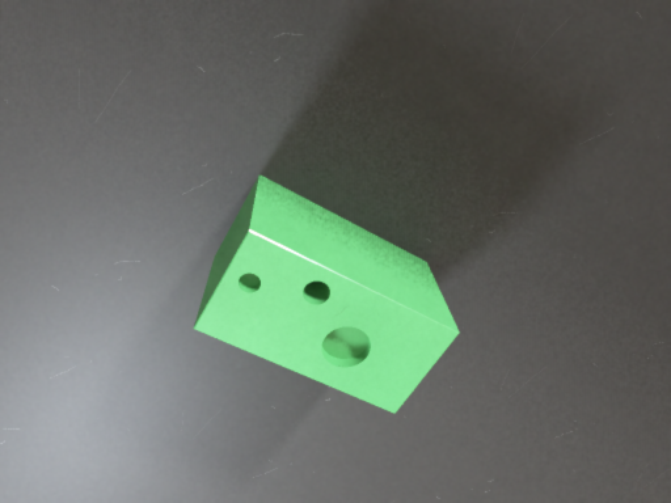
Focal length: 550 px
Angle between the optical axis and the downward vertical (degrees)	26
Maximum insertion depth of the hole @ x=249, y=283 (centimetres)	0.6
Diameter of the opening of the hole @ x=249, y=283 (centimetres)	1.0
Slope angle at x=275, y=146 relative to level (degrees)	0
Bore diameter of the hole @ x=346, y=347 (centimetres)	2.3
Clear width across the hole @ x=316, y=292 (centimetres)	1.2
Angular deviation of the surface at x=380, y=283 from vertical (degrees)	0
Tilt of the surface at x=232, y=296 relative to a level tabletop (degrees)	0
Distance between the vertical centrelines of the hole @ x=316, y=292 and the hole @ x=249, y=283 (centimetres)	3.0
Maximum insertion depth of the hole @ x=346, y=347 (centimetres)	0.7
